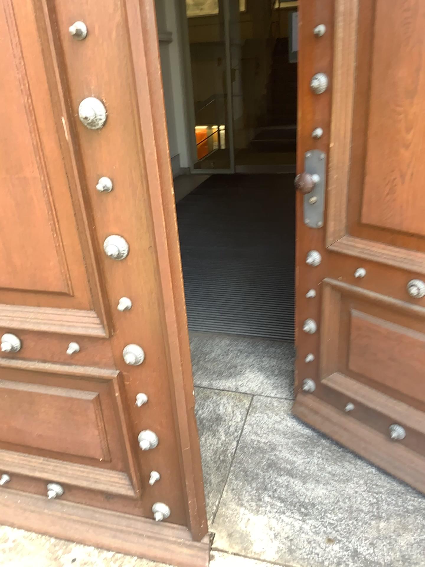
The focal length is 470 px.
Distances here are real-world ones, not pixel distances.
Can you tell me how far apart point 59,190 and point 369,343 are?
3.91ft

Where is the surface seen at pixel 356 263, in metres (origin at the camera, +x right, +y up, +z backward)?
(0.50, 0.05, -1.64)

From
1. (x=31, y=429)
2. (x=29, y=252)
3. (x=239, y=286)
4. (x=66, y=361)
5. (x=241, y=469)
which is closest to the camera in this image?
(x=29, y=252)

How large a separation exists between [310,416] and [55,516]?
3.46ft

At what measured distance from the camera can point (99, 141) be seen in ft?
3.39

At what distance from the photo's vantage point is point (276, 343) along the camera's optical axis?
2662 mm

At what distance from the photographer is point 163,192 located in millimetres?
1010

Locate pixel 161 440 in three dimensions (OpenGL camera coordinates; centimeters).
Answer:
(-15, -48, -138)

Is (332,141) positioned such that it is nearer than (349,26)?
No

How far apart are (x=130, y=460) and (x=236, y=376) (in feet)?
3.30

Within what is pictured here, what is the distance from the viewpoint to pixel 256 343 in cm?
266

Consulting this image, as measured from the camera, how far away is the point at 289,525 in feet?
5.32

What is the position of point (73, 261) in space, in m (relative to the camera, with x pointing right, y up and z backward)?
(-0.36, 0.04, -1.22)

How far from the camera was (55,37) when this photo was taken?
96 centimetres

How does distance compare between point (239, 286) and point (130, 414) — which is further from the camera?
point (239, 286)

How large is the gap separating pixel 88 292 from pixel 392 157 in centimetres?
97

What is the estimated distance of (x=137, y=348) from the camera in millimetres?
1257

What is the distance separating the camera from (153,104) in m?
0.94

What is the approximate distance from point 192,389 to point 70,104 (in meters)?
1.59

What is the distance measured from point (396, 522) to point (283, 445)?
0.50 m

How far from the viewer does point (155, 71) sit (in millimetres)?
918

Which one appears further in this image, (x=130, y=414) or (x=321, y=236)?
(x=321, y=236)

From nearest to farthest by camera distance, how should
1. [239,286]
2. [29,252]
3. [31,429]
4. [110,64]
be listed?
[110,64]
[29,252]
[31,429]
[239,286]
